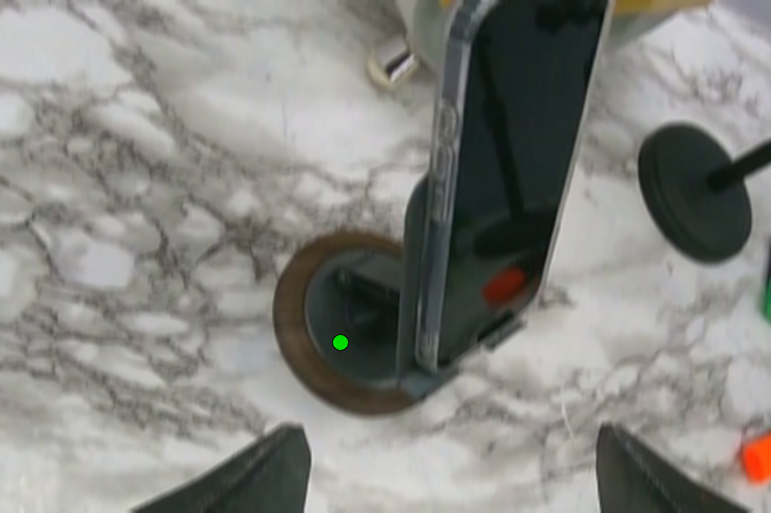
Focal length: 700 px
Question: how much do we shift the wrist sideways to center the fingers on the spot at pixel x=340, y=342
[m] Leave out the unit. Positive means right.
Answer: -0.059

